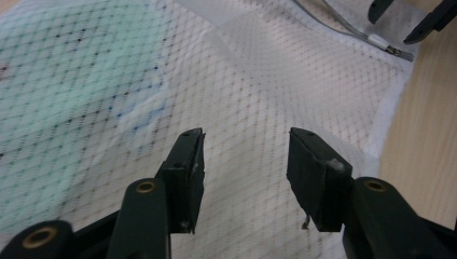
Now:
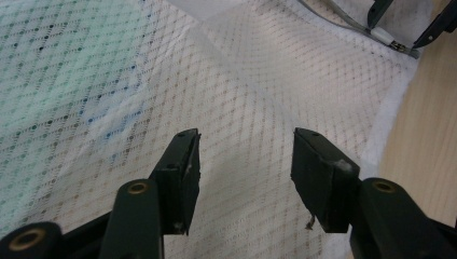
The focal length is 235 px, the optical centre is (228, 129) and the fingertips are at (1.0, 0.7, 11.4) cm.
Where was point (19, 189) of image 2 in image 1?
[58, 176]
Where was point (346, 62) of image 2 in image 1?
[347, 65]
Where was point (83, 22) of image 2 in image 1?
[111, 26]
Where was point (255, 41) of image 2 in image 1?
[264, 45]
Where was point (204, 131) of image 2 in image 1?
[222, 124]
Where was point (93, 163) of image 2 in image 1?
[122, 154]
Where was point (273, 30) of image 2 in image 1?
[280, 35]
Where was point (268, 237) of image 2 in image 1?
[271, 234]
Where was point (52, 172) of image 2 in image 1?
[86, 161]
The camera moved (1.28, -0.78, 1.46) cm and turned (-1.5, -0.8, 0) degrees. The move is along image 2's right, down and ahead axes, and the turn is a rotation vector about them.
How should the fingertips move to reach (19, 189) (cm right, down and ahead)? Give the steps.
Same point in image 1: (58, 176)
Lens distortion: small
Without the rotation = (58, 176) rotated by (1.5, 0.8, 0) degrees = (64, 169)
Shift in x = 64 - 19 = 45 px
Pixels from centre = 64 - 228 = -164 px
Depth = (focal length * move right - pixels from centre * move ahead) / shift = (235 * 1.28 - (-164) * 1.46) / 45 = (300.8 - (-239.44)) / 45 = 540.24 / 45 = 12.0 cm
Right of the camera = (x - centre x) * depth / focal length = (19 - 228) * 12.0 / 235 = -10.7 cm
Down from the camera = (y - centre y) * depth / focal length = (189 - 129) * 12.0 / 235 = 3.1 cm
Offset = (right, down, depth) - fingertips = (-10.7, 3.1, 12.0) - (1.0, 0.7, 11.4) = (-11.7, 2.4, 0.6) cm
Would the fingertips close on that exact spot? no
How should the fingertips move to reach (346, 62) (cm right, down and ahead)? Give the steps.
Same point in image 1: (347, 65)
Lens distortion: small
Without the rotation = (347, 65) rotated by (1.5, 0.8, 0) degrees = (352, 58)
Shift in x = 352 - 346 = 6 px, too small to triangulate
Depth by eye: about 18.6 cm
Right of the camera = (x - centre x) * depth / focal length = (346 - 228) * 18.6 / 235 = 9.3 cm
Down from the camera = (y - centre y) * depth / focal length = (62 - 129) * 18.6 / 235 = -5.3 cm
Offset = (right, down, depth) - fingertips = (9.3, -5.3, 18.6) - (1.0, 0.7, 11.4) = (8.3, -6.0, 7.2) cm
Would the fingertips close on that exact spot? no
